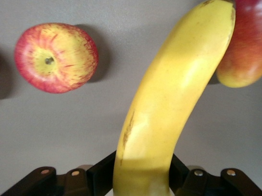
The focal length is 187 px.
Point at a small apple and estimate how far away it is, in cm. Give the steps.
Location: (55, 57)
Edge pixels: (56, 23), (56, 92)
Size in pixels = 92 - 23 = 69 px
Actual size ~ 6.7 cm
Distance = focal length * actual size / size in pixels = 187 * 6.7 / 69 = 18.2 cm
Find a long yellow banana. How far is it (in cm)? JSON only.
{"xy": [168, 104], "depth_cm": 10.6}
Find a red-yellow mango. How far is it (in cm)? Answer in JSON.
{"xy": [252, 31], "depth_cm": 16.6}
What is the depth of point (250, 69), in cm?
18.3
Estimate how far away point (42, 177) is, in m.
0.098
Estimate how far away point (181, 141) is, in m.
0.267
